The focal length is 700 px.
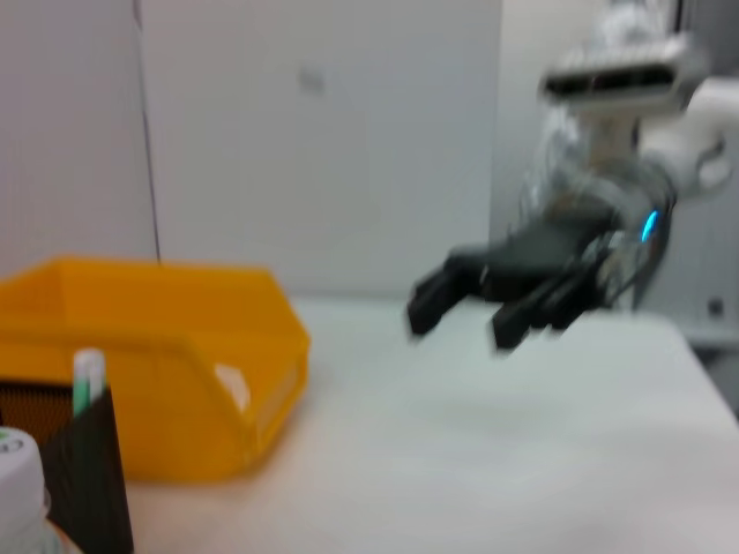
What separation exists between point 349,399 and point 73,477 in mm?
324

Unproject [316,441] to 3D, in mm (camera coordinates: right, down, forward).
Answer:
(-36, 131, 568)

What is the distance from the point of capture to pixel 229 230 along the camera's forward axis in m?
0.859

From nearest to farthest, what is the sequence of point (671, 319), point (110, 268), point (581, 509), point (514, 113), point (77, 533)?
1. point (77, 533)
2. point (581, 509)
3. point (110, 268)
4. point (671, 319)
5. point (514, 113)

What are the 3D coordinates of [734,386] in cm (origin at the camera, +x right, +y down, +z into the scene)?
(98.8, 28.2, 188.2)

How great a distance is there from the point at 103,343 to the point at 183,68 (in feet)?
1.559

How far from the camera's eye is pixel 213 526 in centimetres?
45.6

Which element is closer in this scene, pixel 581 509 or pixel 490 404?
pixel 581 509

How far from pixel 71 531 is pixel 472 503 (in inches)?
10.06

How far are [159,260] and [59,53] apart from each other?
0.285 metres

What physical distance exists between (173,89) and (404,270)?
0.345 metres

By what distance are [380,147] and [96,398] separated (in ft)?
1.661

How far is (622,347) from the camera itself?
0.777m

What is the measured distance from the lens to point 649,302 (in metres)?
1.963

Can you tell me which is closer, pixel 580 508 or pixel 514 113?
pixel 580 508

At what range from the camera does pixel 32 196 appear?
653mm

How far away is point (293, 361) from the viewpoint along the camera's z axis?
1.822 ft

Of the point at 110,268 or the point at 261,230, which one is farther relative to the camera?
the point at 261,230

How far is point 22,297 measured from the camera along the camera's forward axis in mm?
557

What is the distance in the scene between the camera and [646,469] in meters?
0.524

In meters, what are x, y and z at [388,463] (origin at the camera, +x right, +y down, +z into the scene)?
(0.020, 0.139, 0.534)

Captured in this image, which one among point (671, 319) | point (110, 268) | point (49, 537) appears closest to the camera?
point (49, 537)

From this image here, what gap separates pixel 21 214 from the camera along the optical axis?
63.8 cm
